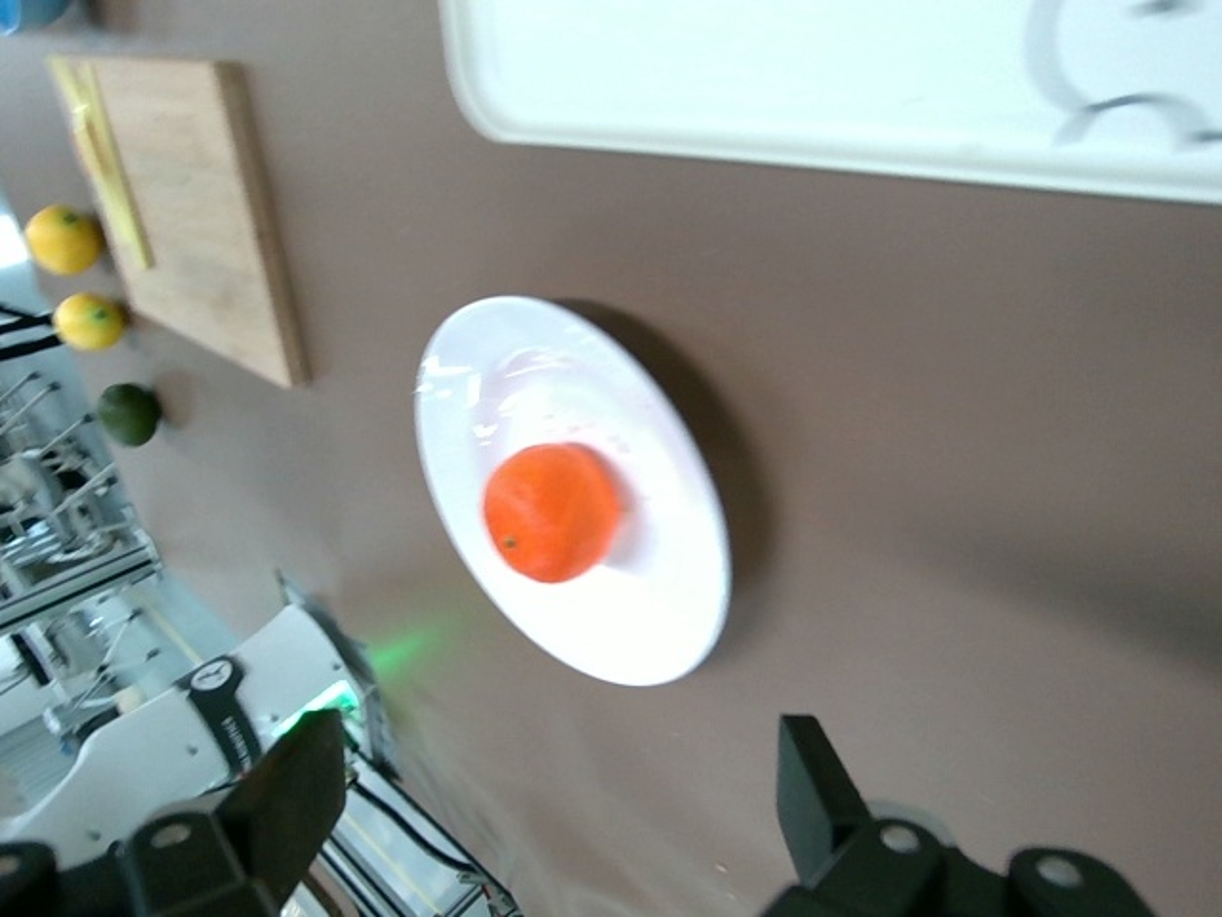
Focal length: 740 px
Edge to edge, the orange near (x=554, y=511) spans 2.7 inches.
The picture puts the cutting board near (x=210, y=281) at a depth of 24.6 inches.
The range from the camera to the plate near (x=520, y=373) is 15.5 inches.
